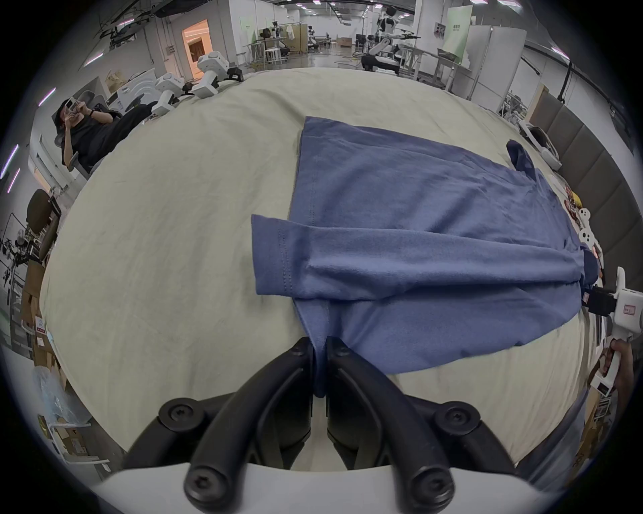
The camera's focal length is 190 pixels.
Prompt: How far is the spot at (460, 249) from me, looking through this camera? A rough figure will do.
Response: around 14 cm

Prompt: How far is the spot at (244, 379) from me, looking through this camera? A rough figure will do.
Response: around 10 cm

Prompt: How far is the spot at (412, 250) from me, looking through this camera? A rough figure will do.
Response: around 14 cm

